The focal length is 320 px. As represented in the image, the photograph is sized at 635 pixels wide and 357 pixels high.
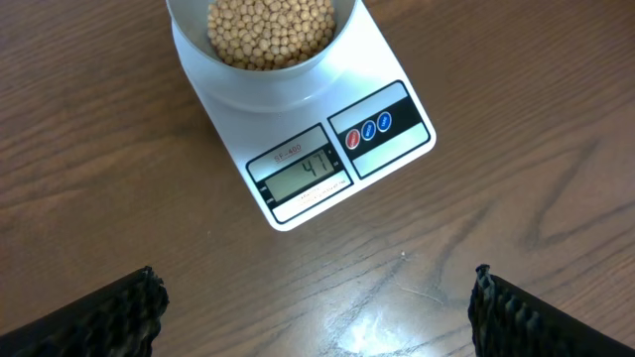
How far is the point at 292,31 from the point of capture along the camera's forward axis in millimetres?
222

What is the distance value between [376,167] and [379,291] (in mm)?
101

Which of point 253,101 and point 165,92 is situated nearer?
point 253,101

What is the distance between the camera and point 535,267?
0.268 m

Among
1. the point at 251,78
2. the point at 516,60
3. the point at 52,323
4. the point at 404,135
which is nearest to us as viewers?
the point at 52,323

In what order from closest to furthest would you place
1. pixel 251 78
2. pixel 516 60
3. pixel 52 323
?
1. pixel 52 323
2. pixel 251 78
3. pixel 516 60

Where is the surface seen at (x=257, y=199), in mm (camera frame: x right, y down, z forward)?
(-48, 16, 248)

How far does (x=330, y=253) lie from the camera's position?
26.4cm

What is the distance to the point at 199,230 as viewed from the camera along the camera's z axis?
0.862 ft

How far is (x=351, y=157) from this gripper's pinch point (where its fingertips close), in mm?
168

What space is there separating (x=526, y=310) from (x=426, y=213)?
0.197m

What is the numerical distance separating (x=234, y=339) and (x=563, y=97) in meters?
0.346

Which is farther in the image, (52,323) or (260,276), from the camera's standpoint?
(260,276)

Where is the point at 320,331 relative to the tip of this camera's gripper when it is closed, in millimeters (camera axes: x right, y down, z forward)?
(1, 89, 164)

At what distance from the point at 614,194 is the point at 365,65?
0.792 feet

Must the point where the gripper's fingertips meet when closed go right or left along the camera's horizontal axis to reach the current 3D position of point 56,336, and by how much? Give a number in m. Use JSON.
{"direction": "left", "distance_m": 0.048}

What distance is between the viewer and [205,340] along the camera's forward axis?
0.256 metres

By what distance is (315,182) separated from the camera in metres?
0.252

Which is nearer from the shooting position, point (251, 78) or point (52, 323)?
point (52, 323)

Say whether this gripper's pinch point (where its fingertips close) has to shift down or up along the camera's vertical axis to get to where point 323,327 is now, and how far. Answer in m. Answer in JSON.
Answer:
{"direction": "down", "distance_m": 0.086}

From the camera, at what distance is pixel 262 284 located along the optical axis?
0.855ft

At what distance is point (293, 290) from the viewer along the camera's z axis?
26.1 centimetres

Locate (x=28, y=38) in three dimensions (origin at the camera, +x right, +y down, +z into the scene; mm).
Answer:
(-248, -120, 271)

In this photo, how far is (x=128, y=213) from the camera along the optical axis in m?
0.262

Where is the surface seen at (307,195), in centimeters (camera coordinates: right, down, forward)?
(-1.0, 1.3, 25.1)

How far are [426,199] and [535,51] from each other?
0.166 m

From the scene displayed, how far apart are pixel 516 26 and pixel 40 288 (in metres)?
0.458
